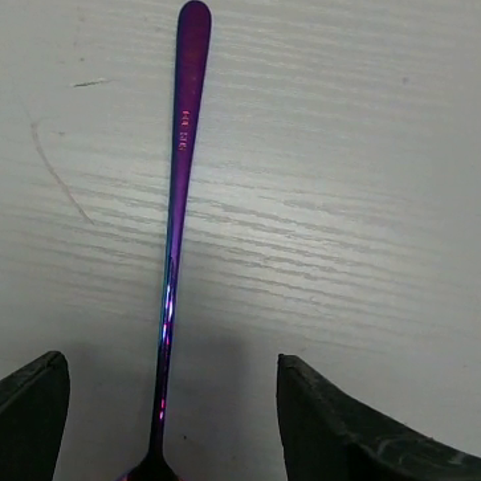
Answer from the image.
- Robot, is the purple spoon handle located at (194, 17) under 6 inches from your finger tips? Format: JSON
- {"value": true}
